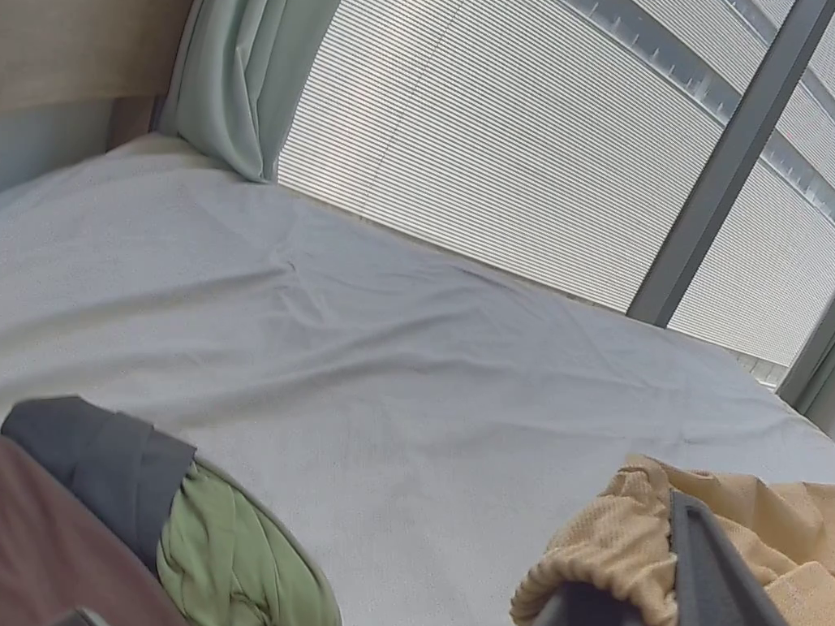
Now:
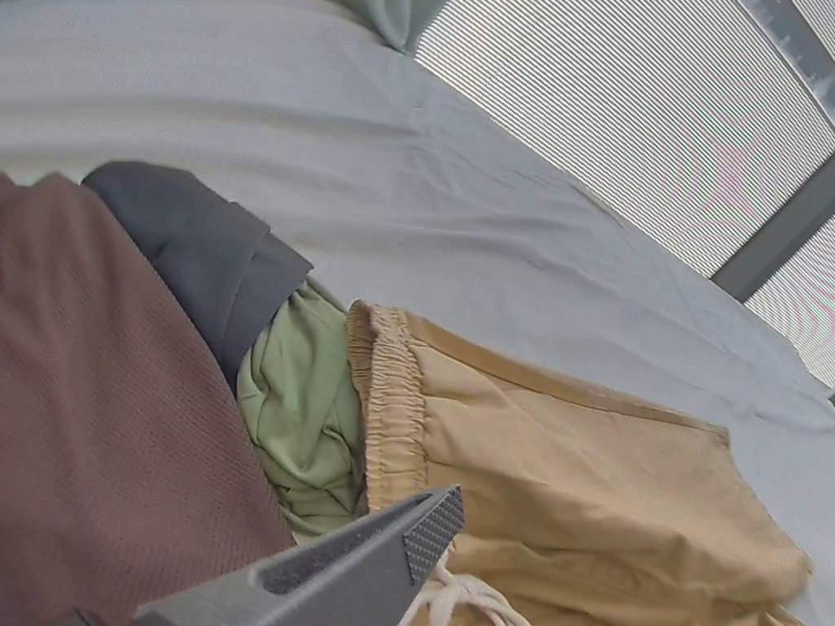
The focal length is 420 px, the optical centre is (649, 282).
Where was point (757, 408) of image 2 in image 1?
[691, 430]
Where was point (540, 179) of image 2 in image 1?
[423, 268]
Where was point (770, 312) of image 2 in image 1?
[700, 319]
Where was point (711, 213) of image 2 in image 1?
[612, 244]
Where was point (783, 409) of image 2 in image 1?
[723, 419]
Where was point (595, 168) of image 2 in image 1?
[484, 235]
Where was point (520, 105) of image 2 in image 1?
[394, 197]
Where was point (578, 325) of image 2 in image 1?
[474, 414]
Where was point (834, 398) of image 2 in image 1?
[790, 379]
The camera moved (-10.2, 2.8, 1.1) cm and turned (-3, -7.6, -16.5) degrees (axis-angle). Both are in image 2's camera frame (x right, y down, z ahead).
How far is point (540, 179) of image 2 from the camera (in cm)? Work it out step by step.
In image 1: (423, 268)
Lens distortion: too large to triangulate
Estimated depth ≈ 86.1 cm
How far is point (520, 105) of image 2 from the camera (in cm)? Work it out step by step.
In image 1: (394, 197)
Lens distortion: too large to triangulate
Estimated depth ≈ 105.8 cm
